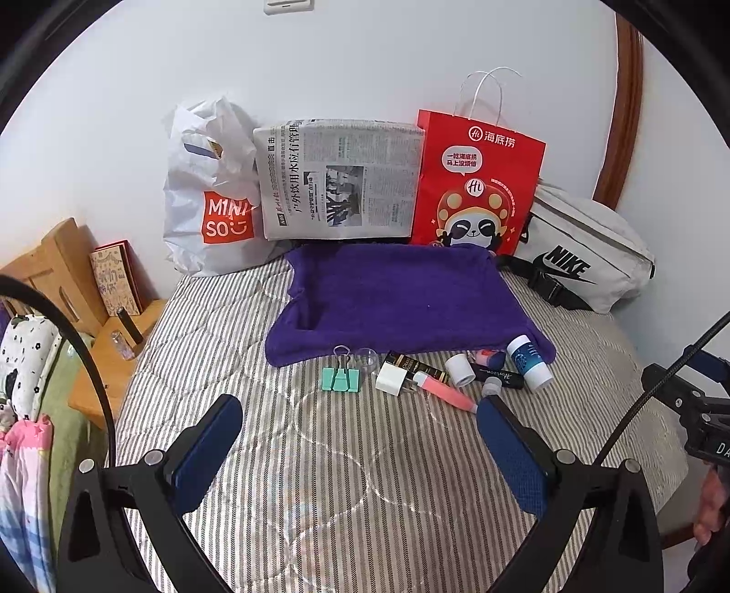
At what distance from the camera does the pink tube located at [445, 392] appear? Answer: 0.301 m
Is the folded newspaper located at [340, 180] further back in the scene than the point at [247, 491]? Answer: Yes
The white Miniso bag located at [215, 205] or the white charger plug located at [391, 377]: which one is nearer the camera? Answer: The white charger plug
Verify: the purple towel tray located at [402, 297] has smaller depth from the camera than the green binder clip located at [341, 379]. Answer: No
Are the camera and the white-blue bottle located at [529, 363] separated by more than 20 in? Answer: No
